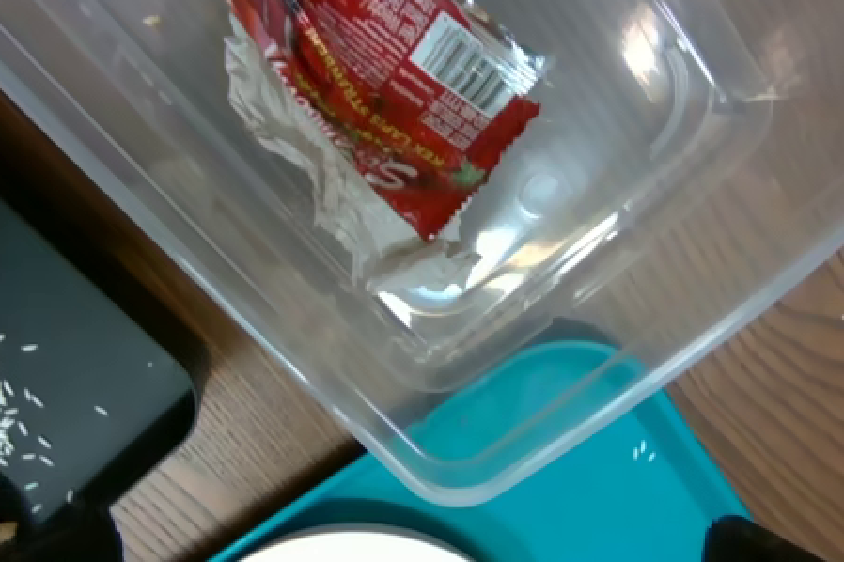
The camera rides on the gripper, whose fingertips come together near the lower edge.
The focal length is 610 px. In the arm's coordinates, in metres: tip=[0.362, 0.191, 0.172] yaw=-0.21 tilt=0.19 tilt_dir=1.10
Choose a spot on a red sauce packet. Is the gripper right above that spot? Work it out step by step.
Red sauce packet: pixel (408, 76)
Where the gripper would land: (393, 291)
Error right in the image ≈ 0.004 m
Error up in the image ≈ 0.080 m
Image right, in the arm's axes = (cos(yaw), sin(yaw)) = (cos(-0.21), sin(-0.21)) = (0.978, -0.208)
Image up, in the arm's axes = (-sin(yaw), cos(yaw)) = (0.208, 0.978)
Move = error right × image right + error up × image up = 0.004 × (0.978, -0.208) + 0.080 × (0.208, 0.978) = (0.021, 0.077) m
Goal = tip + move = (0.362, 0.191) + (0.021, 0.077) = (0.383, 0.268) m
Length of the move = √(0.021² + 0.077²) = 0.080 m
Lined up (within 0.02 m)? 0.080 ≥ 0.02, so no
